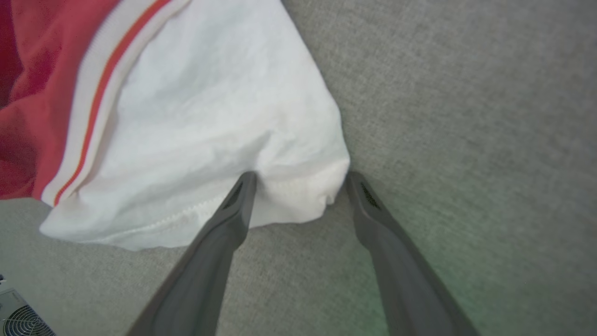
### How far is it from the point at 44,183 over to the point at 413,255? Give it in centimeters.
about 17.6cm

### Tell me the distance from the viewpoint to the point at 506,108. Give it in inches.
about 3.1in

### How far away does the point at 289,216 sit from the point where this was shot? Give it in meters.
about 0.094m

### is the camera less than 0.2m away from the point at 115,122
yep

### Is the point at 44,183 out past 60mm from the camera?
yep

